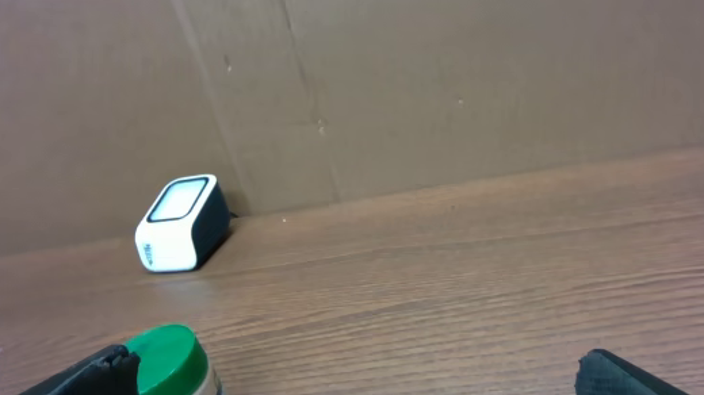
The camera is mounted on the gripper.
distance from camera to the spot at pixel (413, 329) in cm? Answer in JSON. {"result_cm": 36.9}
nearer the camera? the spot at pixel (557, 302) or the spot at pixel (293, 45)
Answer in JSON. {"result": "spot at pixel (557, 302)"}
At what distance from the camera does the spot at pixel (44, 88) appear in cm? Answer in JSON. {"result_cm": 67.7}
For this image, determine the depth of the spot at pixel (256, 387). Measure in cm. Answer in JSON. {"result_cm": 35.4}
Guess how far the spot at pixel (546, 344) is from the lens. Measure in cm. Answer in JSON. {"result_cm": 31.8}
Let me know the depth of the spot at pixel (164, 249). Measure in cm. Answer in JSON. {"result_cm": 56.7}
